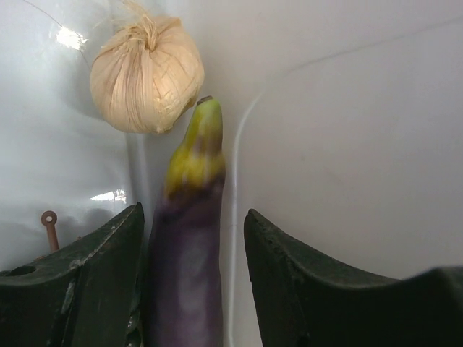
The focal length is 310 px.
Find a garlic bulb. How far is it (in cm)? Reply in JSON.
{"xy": [147, 69], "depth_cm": 11.2}
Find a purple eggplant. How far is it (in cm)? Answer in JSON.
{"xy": [181, 300], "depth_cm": 16.2}
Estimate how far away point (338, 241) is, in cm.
10.9
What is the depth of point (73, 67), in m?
0.14
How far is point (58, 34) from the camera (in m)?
0.13
